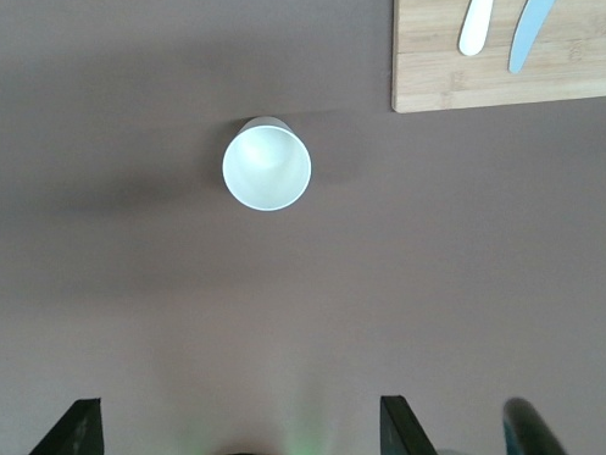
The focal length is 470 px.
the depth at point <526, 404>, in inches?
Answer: Close to 5.0 inches.
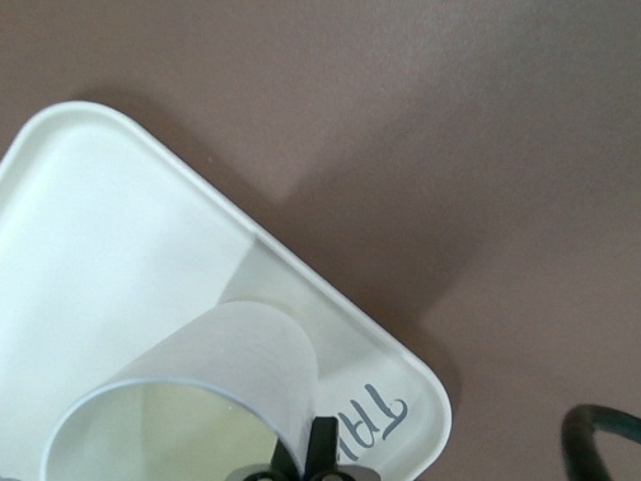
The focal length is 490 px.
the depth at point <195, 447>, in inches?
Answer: Close to 7.0 inches.
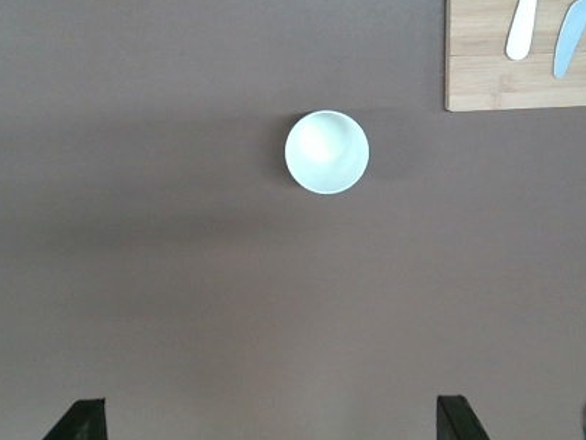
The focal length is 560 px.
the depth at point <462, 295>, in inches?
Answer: Close to 25.1 inches.
